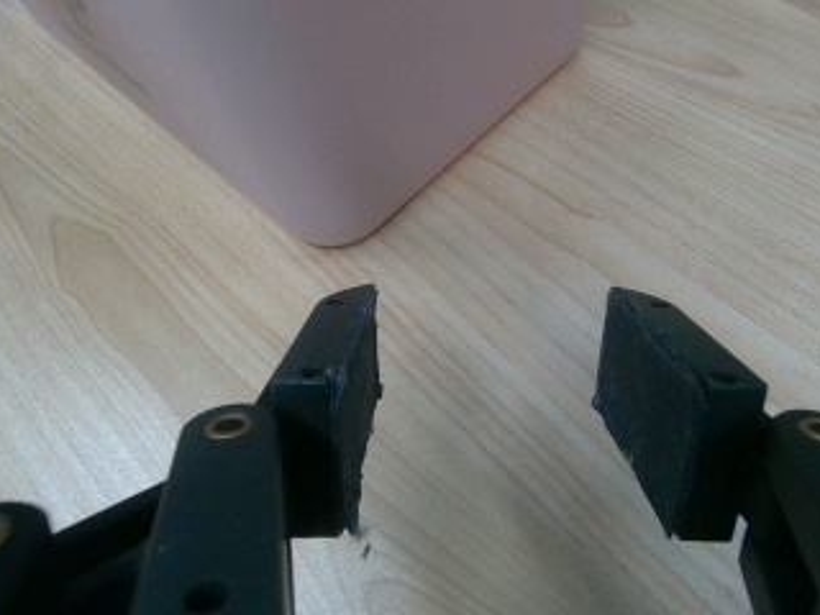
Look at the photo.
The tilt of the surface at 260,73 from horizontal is 89 degrees.
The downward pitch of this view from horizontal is 62 degrees.
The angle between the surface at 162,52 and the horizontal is 87 degrees.
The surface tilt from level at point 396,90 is 86 degrees.
